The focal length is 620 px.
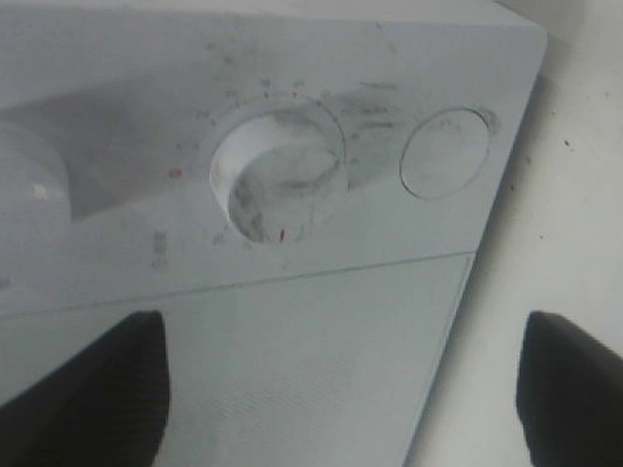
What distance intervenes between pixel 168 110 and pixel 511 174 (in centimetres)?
14.6

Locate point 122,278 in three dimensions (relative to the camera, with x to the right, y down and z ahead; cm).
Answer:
(-5.7, 1.3, 19.2)

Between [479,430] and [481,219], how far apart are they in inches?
4.23

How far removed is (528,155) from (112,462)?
19.2 centimetres

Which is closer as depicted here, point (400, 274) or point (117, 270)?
point (117, 270)

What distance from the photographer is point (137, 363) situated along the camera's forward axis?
0.351ft

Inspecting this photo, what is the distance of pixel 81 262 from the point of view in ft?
0.601

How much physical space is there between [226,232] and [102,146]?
1.85 inches

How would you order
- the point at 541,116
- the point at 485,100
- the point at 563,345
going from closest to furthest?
the point at 563,345
the point at 485,100
the point at 541,116

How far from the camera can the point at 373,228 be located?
218mm

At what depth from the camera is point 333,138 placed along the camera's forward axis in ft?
0.619

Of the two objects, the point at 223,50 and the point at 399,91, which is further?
the point at 399,91

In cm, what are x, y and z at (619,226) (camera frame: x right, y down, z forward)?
(10.2, -0.2, 20.3)

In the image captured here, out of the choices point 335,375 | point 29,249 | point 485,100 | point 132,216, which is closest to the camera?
point 29,249

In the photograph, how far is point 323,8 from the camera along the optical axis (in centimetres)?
17.3

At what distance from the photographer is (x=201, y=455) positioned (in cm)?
25.7

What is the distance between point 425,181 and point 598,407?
5.15 inches

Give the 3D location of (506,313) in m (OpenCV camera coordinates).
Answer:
(0.082, 0.034, 0.261)

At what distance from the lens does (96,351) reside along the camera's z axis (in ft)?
0.332

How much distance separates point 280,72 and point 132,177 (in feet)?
0.163

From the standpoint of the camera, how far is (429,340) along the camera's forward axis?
27.1 cm

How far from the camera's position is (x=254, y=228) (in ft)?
0.582
